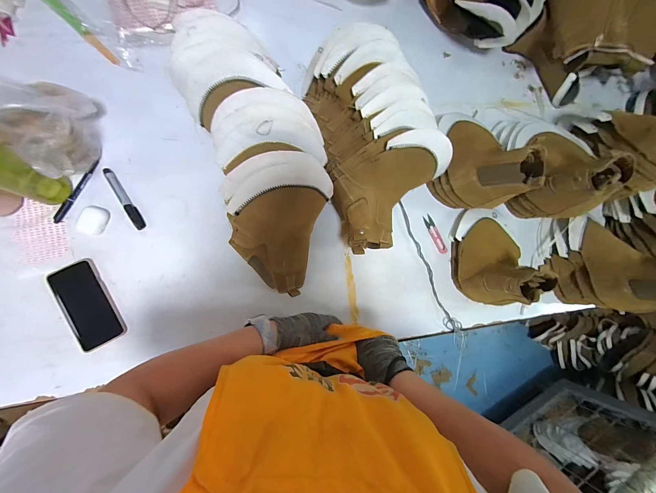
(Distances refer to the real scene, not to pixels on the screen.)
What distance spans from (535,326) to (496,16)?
1.67 m

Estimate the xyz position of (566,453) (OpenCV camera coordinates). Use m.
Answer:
(1.004, 0.868, 1.191)

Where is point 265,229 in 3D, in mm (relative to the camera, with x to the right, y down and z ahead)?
(-109, -30, 496)

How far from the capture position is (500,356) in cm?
164.4

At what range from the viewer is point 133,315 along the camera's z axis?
1.813ft

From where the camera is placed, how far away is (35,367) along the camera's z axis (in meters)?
0.53

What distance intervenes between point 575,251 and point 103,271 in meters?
1.07

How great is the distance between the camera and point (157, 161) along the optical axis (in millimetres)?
595

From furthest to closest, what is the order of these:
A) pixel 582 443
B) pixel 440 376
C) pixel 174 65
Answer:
pixel 440 376 > pixel 582 443 > pixel 174 65

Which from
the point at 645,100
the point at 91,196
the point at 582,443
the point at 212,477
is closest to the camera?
the point at 212,477

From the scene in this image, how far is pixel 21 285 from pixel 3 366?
0.15 meters

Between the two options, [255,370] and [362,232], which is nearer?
[255,370]

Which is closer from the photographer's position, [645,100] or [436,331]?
[436,331]

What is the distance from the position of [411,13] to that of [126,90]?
0.77m

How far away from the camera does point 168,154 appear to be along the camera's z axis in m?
0.60

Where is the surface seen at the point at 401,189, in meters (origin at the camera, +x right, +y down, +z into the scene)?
(0.152, -0.119, 0.586)

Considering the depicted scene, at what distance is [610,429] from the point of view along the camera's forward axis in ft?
3.96

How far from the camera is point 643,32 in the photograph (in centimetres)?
73.0

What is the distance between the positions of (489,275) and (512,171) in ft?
0.71

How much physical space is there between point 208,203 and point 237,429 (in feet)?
1.56

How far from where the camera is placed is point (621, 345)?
57.60 inches

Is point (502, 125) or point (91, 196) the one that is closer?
point (91, 196)

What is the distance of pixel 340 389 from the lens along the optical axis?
31.0 centimetres
